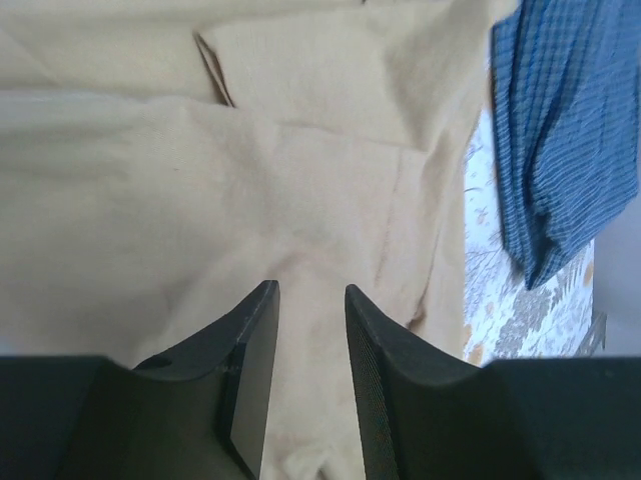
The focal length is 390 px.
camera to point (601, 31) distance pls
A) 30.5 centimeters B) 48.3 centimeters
A) 30.5 centimeters
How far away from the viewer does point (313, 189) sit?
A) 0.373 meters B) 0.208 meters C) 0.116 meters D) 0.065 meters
B) 0.208 meters
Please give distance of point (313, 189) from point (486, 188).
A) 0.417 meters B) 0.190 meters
B) 0.190 meters
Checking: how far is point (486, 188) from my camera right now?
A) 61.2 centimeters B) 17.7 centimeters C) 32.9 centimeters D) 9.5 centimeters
C) 32.9 centimeters
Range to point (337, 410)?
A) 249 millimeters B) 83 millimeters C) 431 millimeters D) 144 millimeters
A) 249 millimeters
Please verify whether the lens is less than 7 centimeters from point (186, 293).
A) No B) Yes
A) No
